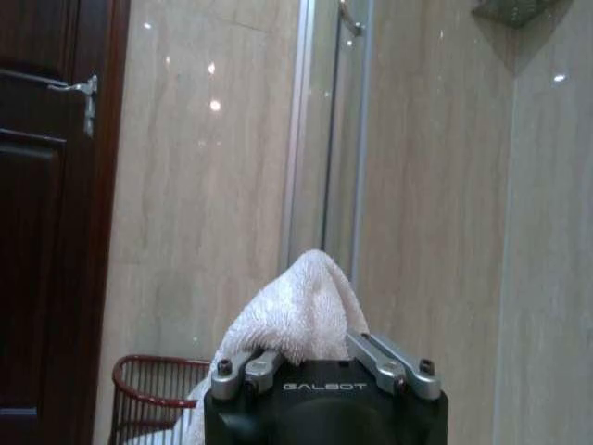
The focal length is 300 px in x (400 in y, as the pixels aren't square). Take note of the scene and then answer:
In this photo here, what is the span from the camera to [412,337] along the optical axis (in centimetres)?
106.2

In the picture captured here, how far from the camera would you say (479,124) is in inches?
44.67

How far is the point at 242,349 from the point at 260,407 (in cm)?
3.2

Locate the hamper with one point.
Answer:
(153, 390)

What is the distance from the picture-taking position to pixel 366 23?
1.870 ft

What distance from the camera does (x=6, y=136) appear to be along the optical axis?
90.9cm

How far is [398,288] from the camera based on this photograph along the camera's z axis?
1.058m

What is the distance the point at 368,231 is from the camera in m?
1.039

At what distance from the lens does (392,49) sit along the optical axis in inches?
42.32

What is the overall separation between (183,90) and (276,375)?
0.935m

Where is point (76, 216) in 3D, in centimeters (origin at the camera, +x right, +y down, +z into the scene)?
(-71.3, -2.1, 94.4)

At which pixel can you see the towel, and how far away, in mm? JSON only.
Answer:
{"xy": [296, 310], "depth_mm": 157}

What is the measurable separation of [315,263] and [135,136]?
89.0 cm

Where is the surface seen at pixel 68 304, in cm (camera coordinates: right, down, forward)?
(-73.7, 18.8, 93.8)

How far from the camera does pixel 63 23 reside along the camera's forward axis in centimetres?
94.3

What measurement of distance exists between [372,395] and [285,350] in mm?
42
